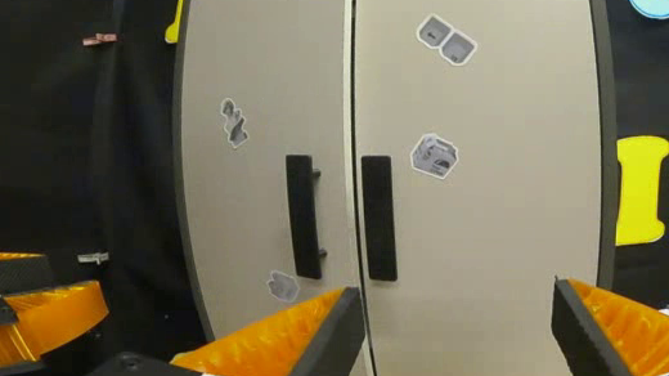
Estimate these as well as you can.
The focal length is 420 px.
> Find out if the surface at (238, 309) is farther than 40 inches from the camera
nope
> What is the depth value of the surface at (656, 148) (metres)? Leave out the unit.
0.785
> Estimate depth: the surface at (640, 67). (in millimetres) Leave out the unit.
758
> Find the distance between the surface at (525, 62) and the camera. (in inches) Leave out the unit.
13.0
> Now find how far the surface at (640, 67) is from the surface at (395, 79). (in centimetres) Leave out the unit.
80.4
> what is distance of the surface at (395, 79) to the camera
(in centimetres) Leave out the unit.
37.1
